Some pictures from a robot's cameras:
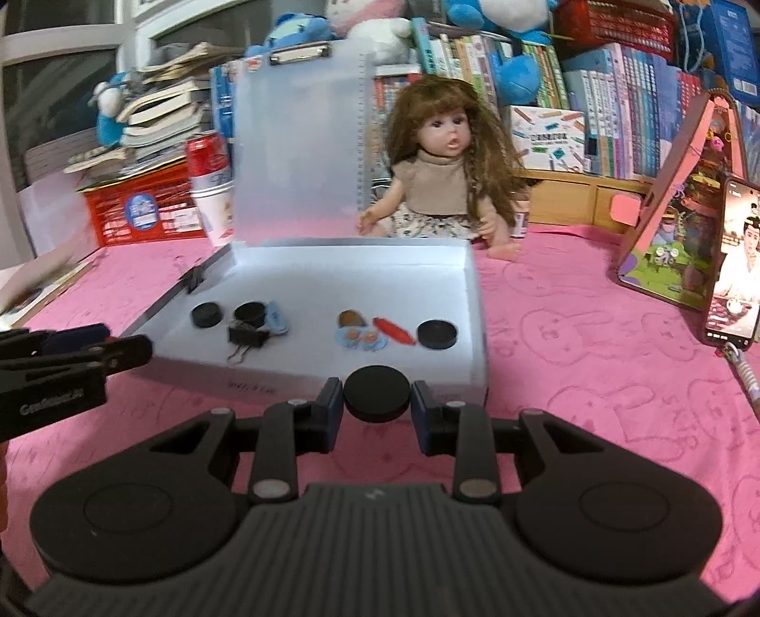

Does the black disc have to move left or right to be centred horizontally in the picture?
right

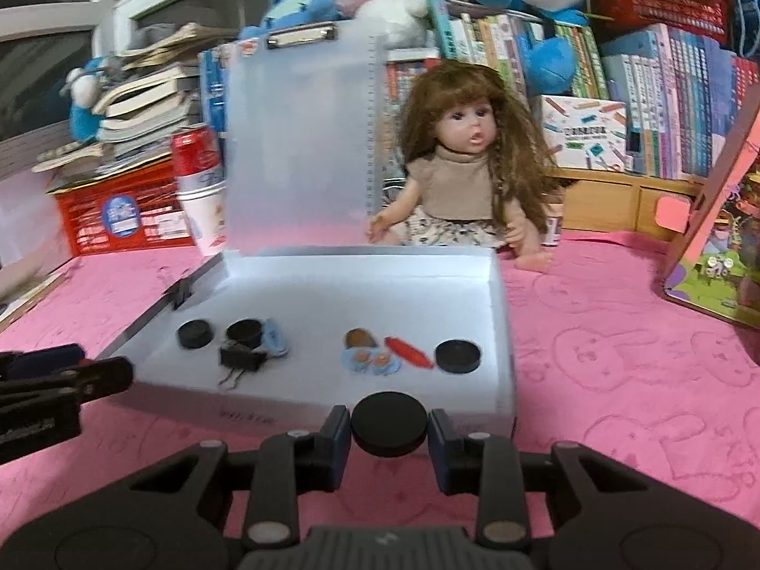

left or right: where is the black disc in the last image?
left

